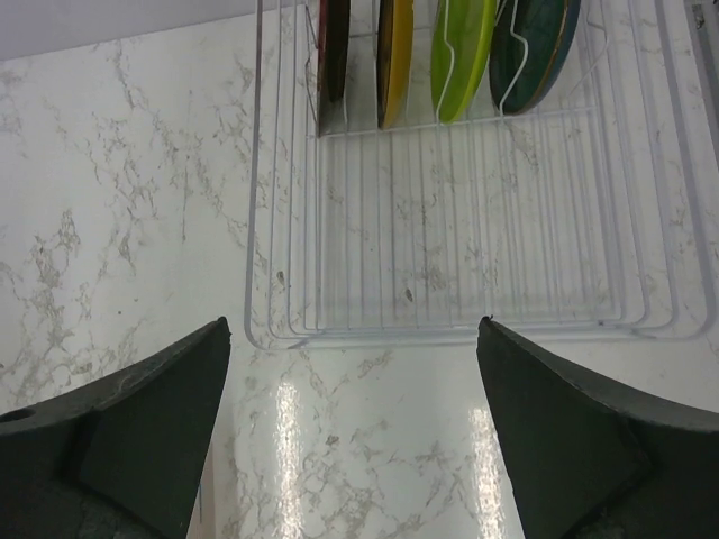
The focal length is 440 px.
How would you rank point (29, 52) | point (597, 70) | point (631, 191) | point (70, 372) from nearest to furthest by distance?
point (631, 191)
point (597, 70)
point (70, 372)
point (29, 52)

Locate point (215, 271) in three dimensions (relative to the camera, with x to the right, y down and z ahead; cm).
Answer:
(-14.8, 0.1, 45.6)

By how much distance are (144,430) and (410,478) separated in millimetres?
339

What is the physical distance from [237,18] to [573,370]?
557 millimetres

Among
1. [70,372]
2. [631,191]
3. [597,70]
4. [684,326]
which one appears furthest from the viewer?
[70,372]

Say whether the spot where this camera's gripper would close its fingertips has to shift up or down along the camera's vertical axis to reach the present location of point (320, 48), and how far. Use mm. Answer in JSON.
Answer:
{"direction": "up", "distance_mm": 188}

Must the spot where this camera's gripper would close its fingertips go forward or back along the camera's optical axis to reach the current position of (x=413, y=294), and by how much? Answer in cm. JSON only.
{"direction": "forward", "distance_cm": 26.3}

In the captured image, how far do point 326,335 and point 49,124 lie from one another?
0.443 m

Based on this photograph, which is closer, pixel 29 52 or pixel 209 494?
pixel 209 494

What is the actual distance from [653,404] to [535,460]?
3.4 cm

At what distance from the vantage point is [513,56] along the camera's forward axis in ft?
1.169

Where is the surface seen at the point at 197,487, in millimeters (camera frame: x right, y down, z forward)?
(-44, 60, 120)

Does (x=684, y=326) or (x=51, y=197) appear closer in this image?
(x=684, y=326)

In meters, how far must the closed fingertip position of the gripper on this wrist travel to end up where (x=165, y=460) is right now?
0.068

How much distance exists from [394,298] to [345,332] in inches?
2.25

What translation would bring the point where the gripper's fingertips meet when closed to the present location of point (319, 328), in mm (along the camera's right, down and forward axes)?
(-35, 35, 275)

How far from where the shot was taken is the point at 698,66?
1.327ft

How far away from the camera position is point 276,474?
40.4cm

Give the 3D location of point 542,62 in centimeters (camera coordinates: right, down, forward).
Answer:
(14.1, -15.9, 33.3)

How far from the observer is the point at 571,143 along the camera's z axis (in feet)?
1.349

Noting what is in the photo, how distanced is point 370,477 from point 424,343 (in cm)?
12.9

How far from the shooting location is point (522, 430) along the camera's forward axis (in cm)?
11.0

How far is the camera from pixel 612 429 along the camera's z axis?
0.071 meters

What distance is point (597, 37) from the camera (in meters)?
0.426

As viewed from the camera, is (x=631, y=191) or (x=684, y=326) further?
(x=631, y=191)

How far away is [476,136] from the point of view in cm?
43.0

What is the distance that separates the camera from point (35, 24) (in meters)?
0.518
